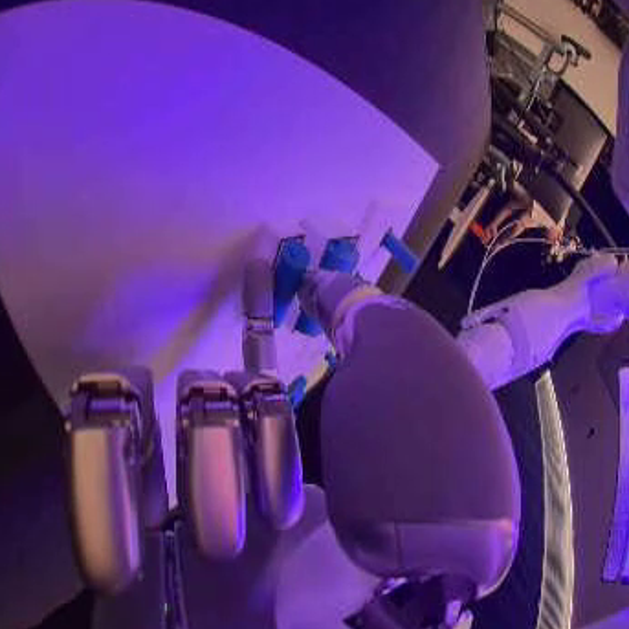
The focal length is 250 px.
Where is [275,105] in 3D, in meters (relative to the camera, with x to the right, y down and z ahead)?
(-0.015, -0.071, 0.091)

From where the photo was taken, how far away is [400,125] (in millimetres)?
169

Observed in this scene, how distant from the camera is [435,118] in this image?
206 mm

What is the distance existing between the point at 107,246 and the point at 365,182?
17.0 centimetres

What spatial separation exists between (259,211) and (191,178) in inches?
1.62

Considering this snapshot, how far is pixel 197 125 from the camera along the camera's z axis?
72 millimetres

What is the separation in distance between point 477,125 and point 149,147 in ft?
1.619

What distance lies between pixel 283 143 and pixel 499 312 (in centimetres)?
44.1

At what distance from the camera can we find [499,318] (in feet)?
1.207

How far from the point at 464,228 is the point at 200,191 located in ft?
5.521

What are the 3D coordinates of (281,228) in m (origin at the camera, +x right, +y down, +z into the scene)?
(-0.018, -0.040, 0.138)

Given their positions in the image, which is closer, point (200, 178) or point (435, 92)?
point (200, 178)

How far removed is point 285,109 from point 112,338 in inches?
4.32

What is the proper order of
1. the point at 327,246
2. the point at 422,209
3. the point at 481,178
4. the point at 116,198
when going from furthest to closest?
the point at 481,178 → the point at 422,209 → the point at 327,246 → the point at 116,198

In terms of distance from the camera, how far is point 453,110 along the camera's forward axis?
22.9cm

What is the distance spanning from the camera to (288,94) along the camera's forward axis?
0.302 ft

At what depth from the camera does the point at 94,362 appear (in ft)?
0.266

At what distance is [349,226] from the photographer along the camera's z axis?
0.198m

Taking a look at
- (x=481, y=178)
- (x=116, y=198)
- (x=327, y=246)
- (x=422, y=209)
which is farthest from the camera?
(x=481, y=178)

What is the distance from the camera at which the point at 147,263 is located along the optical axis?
8.5 cm

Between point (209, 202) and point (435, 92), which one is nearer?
point (209, 202)

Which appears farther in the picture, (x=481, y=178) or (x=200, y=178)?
(x=481, y=178)

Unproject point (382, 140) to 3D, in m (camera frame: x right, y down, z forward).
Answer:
(0.050, -0.103, 0.163)
